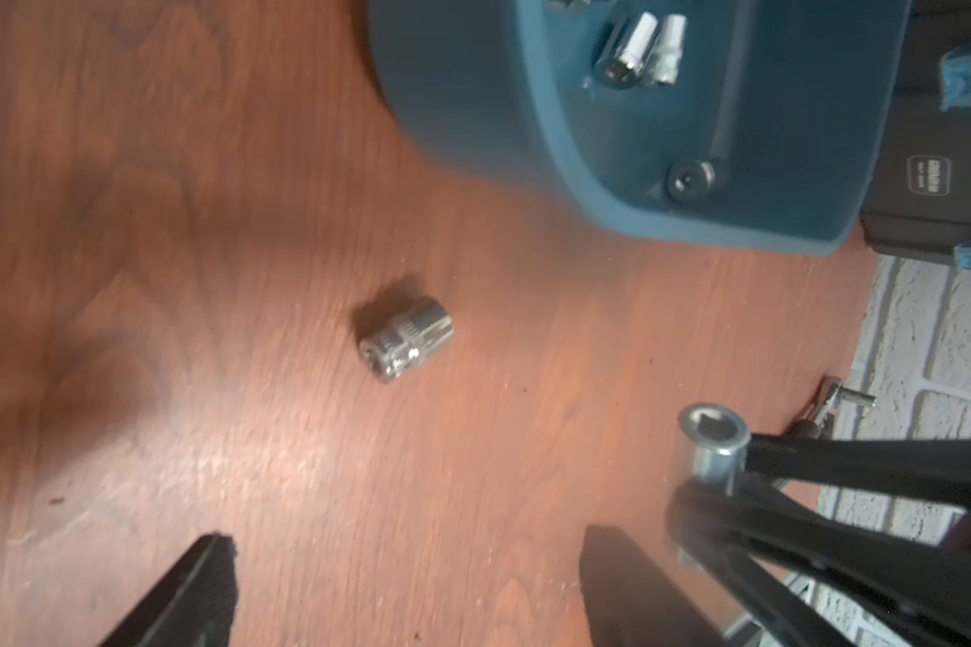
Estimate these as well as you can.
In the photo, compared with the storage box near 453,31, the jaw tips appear lower.
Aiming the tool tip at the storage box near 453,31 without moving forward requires 7 mm to the right and 80 mm up.
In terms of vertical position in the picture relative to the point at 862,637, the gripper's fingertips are further up.
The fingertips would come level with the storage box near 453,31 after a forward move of 40 mm.
